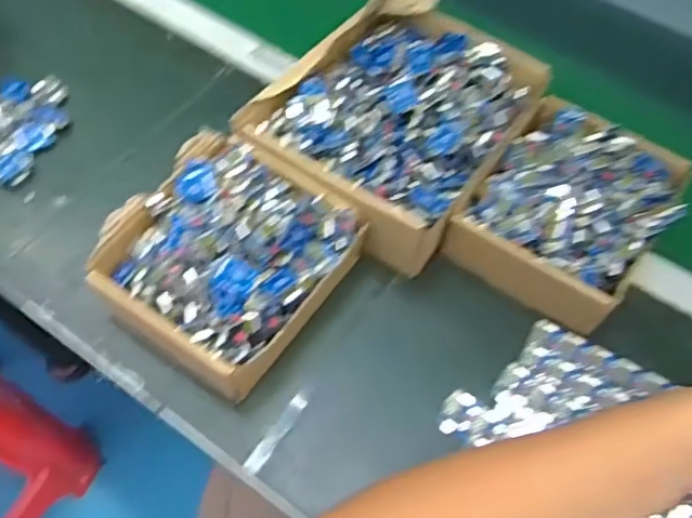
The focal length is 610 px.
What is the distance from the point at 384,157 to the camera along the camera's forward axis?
0.495 metres

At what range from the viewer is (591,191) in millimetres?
469

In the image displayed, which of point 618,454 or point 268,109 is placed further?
point 268,109

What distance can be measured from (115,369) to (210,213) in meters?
0.139

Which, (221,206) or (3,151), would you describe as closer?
(221,206)

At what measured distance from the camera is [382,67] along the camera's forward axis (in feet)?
1.804

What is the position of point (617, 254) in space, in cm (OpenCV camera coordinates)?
(19.8, -0.3, 45.4)

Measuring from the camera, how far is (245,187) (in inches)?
17.99

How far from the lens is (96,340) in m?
0.468

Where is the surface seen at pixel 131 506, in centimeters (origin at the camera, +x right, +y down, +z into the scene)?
(-43.3, 50.0, 120.2)

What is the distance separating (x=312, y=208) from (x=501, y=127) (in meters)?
0.178

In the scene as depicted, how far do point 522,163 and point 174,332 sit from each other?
302mm

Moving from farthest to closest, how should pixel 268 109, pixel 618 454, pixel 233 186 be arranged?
pixel 268 109 > pixel 233 186 > pixel 618 454

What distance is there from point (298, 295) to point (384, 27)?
28.8 centimetres

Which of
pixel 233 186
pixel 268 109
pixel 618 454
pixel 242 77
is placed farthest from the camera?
pixel 242 77

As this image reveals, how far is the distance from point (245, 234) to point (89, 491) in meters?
0.961

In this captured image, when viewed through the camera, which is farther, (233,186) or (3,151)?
(3,151)

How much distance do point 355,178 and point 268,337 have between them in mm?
146

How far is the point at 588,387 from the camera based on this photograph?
456mm

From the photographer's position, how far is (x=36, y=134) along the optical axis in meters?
0.554

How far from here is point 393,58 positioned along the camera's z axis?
542mm

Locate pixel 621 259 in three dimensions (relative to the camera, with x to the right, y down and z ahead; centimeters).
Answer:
(20.1, 0.1, 45.4)

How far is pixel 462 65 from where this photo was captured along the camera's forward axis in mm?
525
